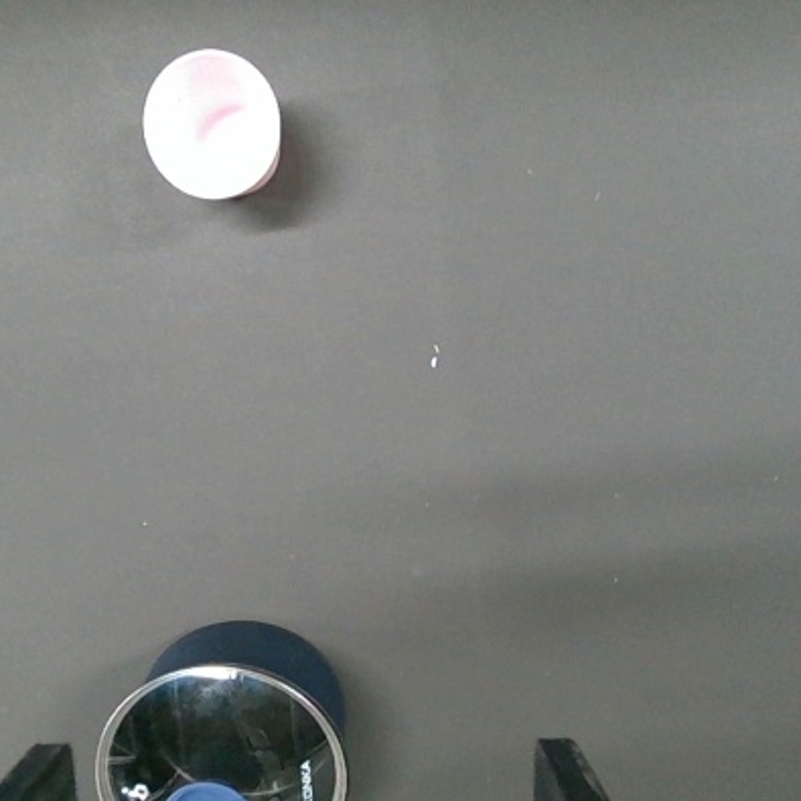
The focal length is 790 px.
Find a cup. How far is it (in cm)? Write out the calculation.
Position in the image: (213, 126)
Edges: (201, 52), (222, 198)
Size in pixels = √((222 − 201)² + (198 − 52)²) = 148 px
True size ≈ 7.8 cm
Distance from the camera = focal length × true size / size in pixels = 790 × 7.8 / 148 = 41.6 cm
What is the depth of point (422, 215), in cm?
51.7
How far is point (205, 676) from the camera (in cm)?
51.7
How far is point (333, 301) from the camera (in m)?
0.532
